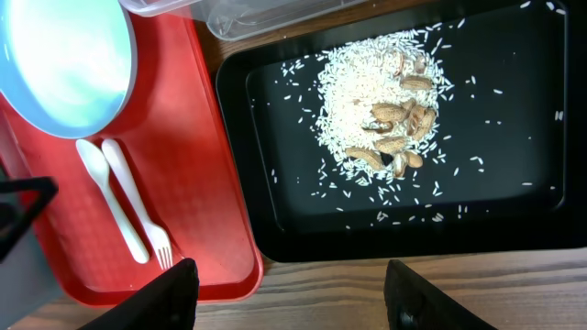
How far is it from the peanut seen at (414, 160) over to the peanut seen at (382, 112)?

5.1 cm.

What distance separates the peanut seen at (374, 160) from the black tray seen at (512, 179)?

11.1 cm.

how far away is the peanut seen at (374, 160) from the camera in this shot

26.2 cm.

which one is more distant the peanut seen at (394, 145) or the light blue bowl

The light blue bowl.

